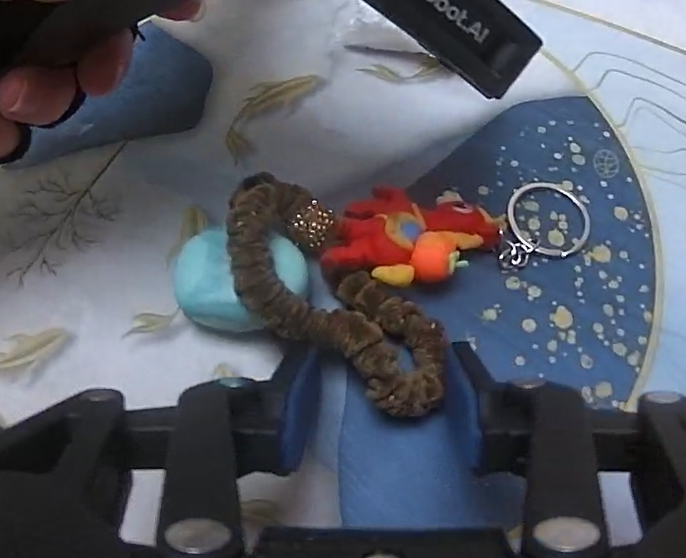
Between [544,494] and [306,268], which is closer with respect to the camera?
[544,494]

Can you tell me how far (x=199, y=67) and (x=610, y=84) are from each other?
0.17 metres

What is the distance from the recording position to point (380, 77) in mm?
237

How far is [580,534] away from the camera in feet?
0.19

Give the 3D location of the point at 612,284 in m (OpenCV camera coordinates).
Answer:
(0.089, 0.003, 0.195)

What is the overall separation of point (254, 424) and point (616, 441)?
2.28 inches

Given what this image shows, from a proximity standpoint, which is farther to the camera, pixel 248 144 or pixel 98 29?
pixel 248 144

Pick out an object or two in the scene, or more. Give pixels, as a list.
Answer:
- brown ruched fabric scrunchie (332,309)
- thin metal ring (547,221)

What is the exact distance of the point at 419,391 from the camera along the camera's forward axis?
0.17 meters

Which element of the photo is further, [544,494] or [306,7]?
[306,7]

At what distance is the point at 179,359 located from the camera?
184 millimetres

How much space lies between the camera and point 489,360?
184mm

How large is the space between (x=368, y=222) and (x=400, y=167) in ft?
0.12

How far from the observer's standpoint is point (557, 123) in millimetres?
226

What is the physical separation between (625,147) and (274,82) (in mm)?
141

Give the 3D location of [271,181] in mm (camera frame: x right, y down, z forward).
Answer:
(-22, -29, 189)

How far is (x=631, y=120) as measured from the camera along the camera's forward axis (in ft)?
0.75

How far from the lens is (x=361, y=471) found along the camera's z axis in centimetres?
16.9
